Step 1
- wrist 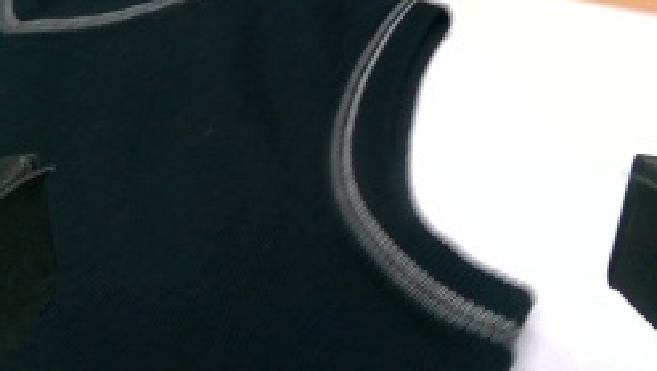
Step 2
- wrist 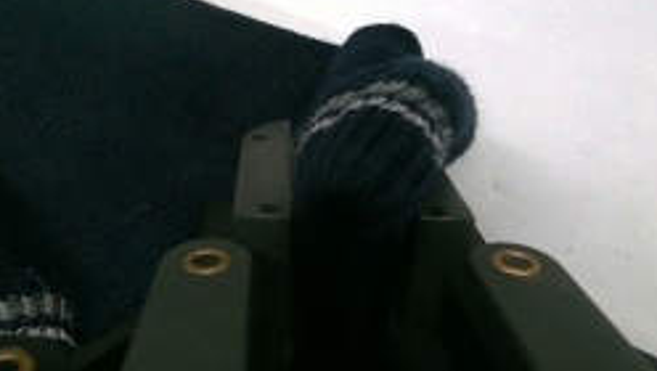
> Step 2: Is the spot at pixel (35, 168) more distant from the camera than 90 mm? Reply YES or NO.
YES
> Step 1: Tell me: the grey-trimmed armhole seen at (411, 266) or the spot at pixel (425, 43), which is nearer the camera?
grey-trimmed armhole seen at (411, 266)
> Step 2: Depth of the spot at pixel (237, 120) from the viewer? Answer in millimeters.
166
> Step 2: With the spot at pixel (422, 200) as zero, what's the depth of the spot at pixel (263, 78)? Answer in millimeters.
84
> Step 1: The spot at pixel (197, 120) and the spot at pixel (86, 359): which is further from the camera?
spot at pixel (197, 120)
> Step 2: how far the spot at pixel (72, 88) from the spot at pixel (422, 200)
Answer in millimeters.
132
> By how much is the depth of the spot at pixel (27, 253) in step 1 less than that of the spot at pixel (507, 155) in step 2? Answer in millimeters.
90
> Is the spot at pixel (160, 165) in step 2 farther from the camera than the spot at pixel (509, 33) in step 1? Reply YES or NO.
NO
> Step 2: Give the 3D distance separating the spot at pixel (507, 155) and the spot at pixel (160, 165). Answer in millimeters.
100
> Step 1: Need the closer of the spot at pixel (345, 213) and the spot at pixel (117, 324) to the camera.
spot at pixel (117, 324)
